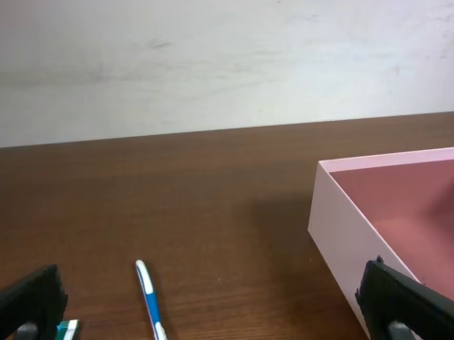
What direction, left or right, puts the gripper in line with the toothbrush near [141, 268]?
Left.
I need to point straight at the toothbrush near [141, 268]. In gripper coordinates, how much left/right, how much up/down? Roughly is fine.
7 centimeters to the left / 15 centimeters down.
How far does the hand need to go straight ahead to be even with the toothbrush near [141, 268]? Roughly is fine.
16 centimeters.
